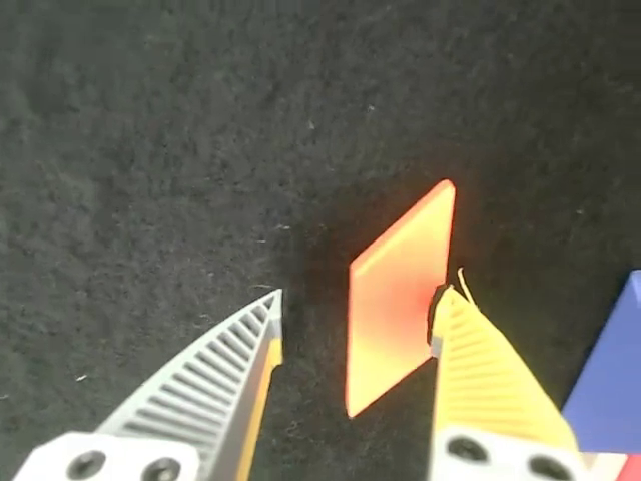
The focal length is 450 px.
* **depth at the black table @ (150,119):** 11 cm
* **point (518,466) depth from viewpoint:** 7 cm
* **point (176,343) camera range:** 14 cm
